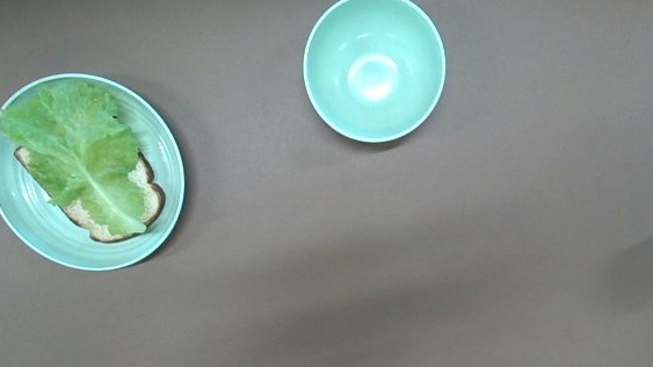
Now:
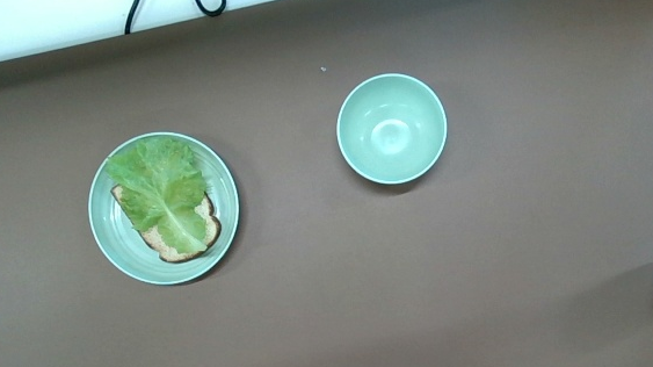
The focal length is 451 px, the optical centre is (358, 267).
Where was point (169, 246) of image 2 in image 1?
[101, 224]
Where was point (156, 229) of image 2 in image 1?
[80, 203]
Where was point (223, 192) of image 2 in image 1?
[163, 152]
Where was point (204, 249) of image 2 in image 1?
[143, 229]
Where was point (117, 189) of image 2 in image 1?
[22, 152]
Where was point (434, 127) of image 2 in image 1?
[429, 64]
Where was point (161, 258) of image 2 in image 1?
[93, 237]
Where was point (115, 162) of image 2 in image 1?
[12, 115]
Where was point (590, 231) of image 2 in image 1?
[610, 193]
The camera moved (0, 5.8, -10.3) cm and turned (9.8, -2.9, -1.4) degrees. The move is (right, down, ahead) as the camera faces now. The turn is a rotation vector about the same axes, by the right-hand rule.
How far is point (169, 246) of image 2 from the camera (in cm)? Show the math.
In image 1: (101, 224)
Lens distortion: small
Without the rotation = (101, 224) rotated by (-9.8, 2.9, 1.4) degrees = (131, 296)
Shift in y = 296 - 246 = 50 px
Pixels from centre = 296 - 267 = 29 px
Depth = (focal length * move down - pixels from centre * move ahead) / shift = (451 * 5.8 - 29 * (-10.3)) / 50 = (2615.8 - (-298.7)) / 50 = 2914.5 / 50 = 58.3 cm
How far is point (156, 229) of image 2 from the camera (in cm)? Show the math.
In image 1: (80, 203)
Lens distortion: small
Without the rotation = (80, 203) rotated by (-9.8, 2.9, 1.4) degrees = (114, 275)
Shift in y = 275 - 229 = 46 px
Pixels from centre = 275 - 267 = 8 px
Depth = (focal length * move down - pixels from centre * move ahead) / shift = (451 * 5.8 - 8 * (-10.3)) / 46 = (2615.8 - (-82.4)) / 46 = 2698.2 / 46 = 58.7 cm
